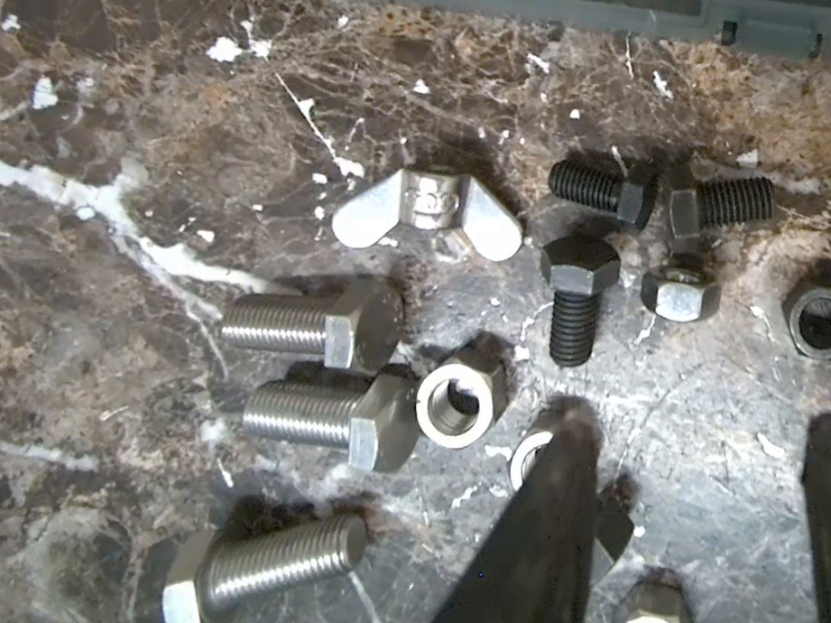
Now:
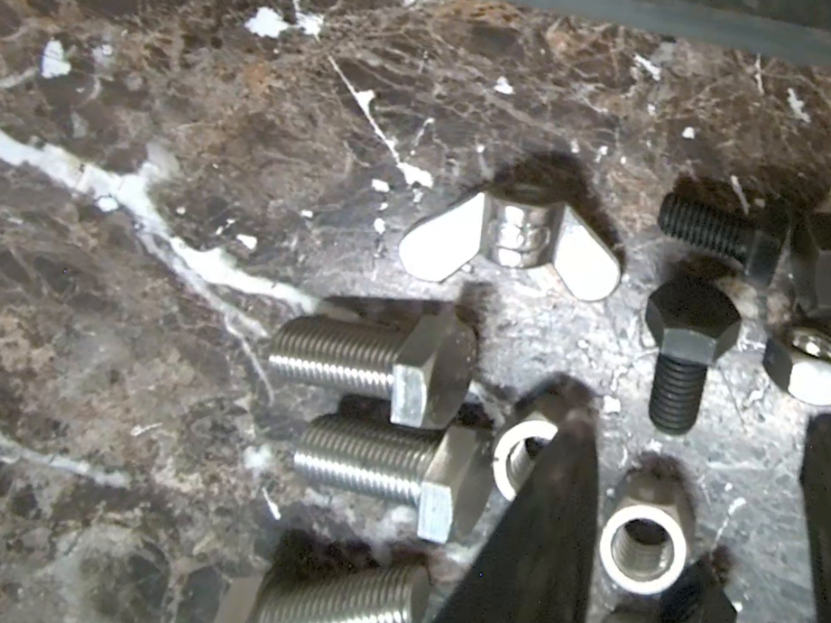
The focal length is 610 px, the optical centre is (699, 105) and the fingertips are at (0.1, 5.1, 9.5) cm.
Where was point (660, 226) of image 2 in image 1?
[551, 191]
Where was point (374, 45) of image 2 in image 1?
[313, 61]
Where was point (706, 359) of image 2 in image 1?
[587, 291]
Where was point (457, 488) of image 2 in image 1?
[383, 425]
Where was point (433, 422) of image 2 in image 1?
[361, 366]
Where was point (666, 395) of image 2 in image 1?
[560, 330]
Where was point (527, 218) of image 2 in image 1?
[438, 187]
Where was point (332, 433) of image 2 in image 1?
[276, 393]
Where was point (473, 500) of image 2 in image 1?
[401, 443]
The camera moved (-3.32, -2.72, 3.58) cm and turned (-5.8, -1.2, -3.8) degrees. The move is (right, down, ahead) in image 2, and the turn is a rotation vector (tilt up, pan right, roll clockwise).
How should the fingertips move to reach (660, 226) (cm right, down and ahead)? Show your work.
Match in image 1: (551, 191)
Lens distortion: small
Corrected for the turn = (551, 191) rotated by (5.8, 1.2, 3.8) degrees = (562, 119)
Parallax in y = 119 - 226 = -107 px
Pixels from centre = 119 - 105 = 14 px
Depth = (focal length * move down - pixels from centre * move ahead) / parallax = (610 * (-2.72) - 14 * 3.58) / (-107) = (-1659.2 - 50.12) / (-107) = -1709.32 / (-107) = 16.0 cm
Right of the camera: about -1.0 cm
Down from the camera: about 3.0 cm
Offset = (right, down, depth) - fingertips = (-1.0, 3.0, 16.0) - (0.1, 5.1, 9.5) = (-1.1, -2.1, 6.5) cm
Between the fingers? no
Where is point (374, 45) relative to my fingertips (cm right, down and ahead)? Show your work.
Match in image 1: (313, 61)
Lens distortion: small
Corrected for the turn = (313, 61) rotated by (5.8, 1.2, 3.8) degrees = (331, -26)
Parallax in y = -26 - 45 = -71 px
Pixels from centre = -26 - 105 = -131 px
Depth = (focal length * move down - pixels from centre * move ahead) / parallax = (610 * (-2.72) - (-131) * 3.58) / (-71) = (-1659.2 - (-468.98)) / (-71) = -1190.22 / (-71) = 16.8 cm
Right of the camera: about -9.0 cm
Down from the camera: about -1.5 cm
Offset = (right, down, depth) - fingertips = (-9.0, -1.5, 16.8) - (0.1, 5.1, 9.5) = (-9.1, -6.6, 7.3) cm
Between the fingers? no
